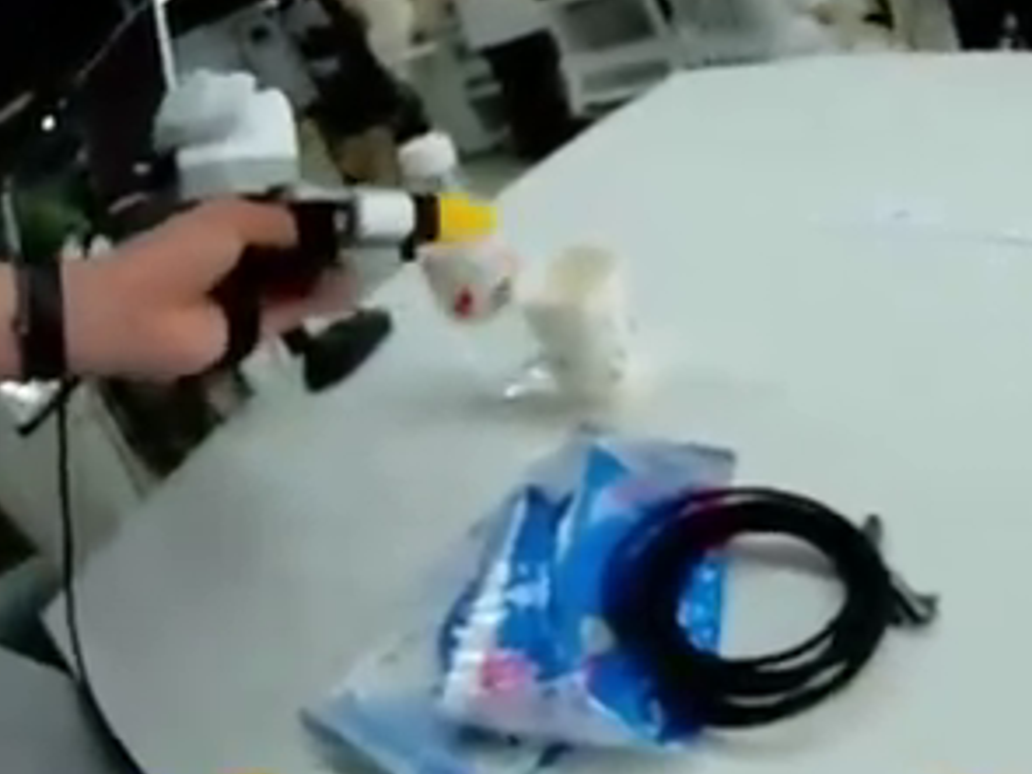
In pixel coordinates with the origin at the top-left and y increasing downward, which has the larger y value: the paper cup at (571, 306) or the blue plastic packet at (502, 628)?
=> the blue plastic packet
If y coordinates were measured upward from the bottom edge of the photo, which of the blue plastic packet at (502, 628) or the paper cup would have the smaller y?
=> the blue plastic packet
